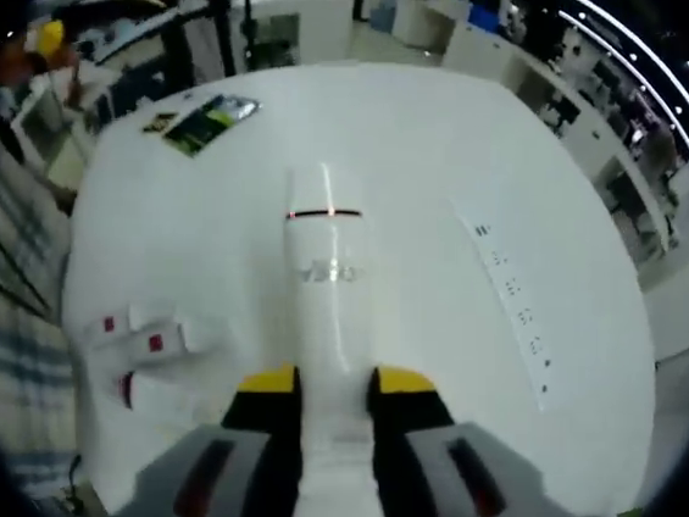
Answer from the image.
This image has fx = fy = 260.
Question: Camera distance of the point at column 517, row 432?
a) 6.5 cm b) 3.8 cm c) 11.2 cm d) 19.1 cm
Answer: d

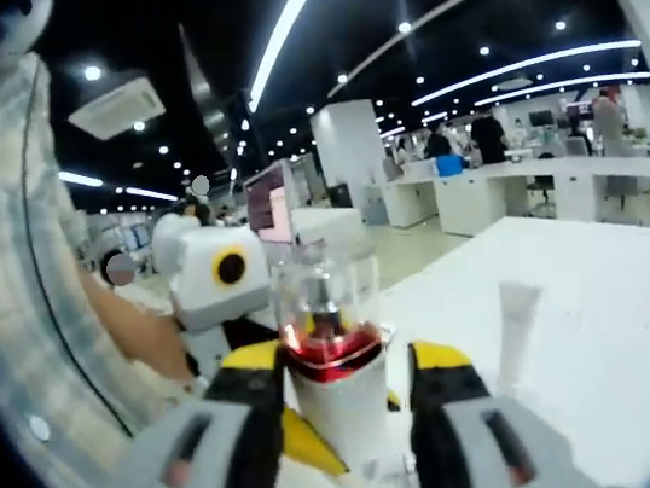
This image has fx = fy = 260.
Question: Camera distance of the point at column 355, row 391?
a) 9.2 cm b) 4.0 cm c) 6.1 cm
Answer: a

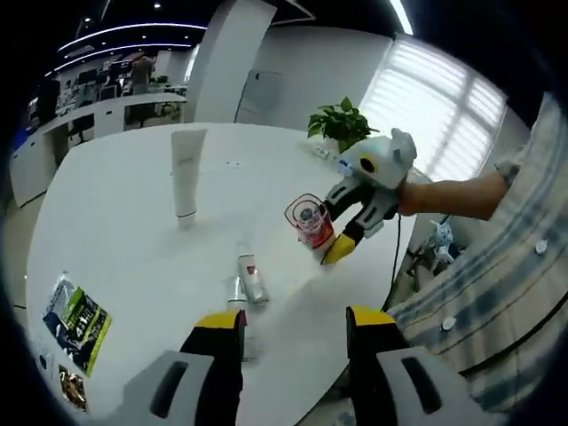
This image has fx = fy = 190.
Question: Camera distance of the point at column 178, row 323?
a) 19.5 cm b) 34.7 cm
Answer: a

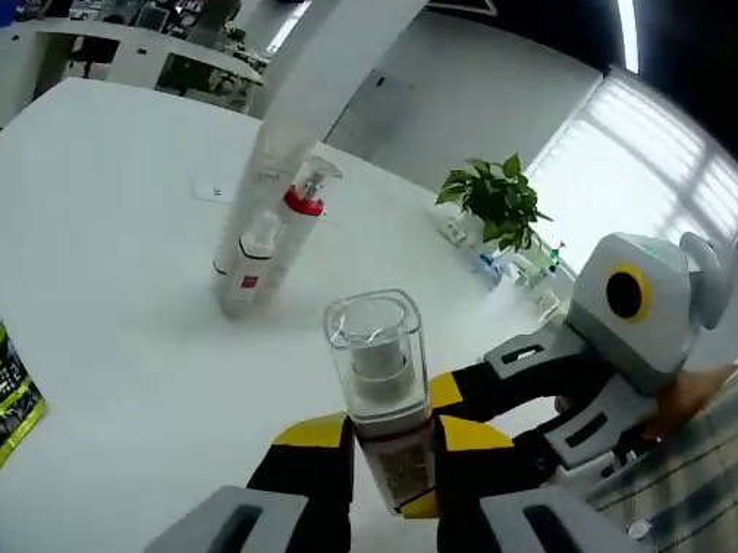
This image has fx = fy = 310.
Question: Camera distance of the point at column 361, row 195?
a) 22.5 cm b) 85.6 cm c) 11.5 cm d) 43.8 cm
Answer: b

